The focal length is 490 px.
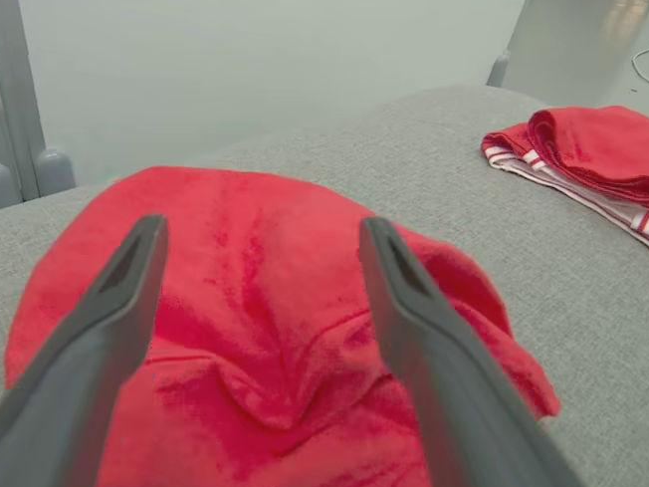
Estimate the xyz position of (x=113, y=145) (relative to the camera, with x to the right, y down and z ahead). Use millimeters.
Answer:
(-277, -130, 602)

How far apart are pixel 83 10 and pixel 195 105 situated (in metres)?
0.200

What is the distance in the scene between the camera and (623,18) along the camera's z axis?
264.5cm

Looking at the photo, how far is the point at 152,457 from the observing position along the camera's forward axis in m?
0.116

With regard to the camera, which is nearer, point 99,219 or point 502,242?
point 99,219

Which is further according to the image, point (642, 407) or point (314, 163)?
point (314, 163)

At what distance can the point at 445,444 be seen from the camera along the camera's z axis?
0.069 meters

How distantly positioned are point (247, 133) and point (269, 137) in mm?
347

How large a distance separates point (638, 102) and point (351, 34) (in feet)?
4.814

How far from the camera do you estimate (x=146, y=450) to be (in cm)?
11.7

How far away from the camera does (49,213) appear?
0.930ft

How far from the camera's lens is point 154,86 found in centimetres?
58.9

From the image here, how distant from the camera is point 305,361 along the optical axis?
0.441ft

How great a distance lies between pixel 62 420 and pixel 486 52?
1.130 m

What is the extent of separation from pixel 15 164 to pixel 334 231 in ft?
1.716

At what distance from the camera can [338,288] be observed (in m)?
0.147

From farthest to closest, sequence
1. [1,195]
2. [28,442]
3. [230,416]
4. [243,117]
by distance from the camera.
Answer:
[243,117] → [1,195] → [230,416] → [28,442]

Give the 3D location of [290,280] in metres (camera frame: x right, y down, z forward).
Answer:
(-0.011, 0.011, 0.155)

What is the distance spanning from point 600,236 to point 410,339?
1.084ft

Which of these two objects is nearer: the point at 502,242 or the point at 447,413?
the point at 447,413

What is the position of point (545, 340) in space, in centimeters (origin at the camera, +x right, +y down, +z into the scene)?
(11.3, 4.9, 27.1)

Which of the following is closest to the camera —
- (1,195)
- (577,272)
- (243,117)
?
(577,272)

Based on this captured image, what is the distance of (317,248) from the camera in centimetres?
16.4
